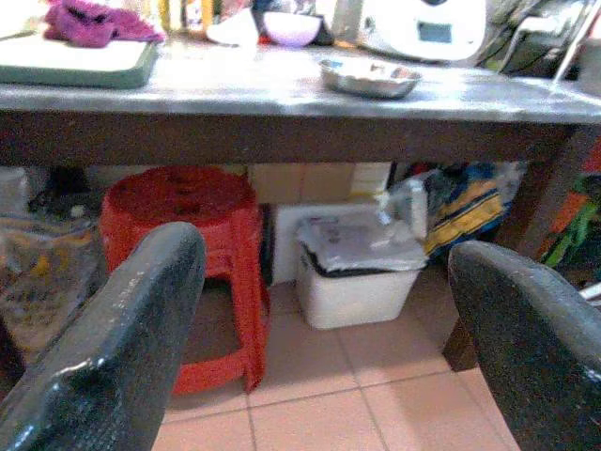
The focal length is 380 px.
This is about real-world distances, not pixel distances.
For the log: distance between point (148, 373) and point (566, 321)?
2.8 inches.
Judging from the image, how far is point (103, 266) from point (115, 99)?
23.8 inches.
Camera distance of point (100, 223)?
28.5 inches.
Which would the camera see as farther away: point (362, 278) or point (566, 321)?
Point (362, 278).
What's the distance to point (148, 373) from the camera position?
2.6 inches.
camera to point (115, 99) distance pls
16.8 inches.
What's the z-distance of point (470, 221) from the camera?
42.3 inches.
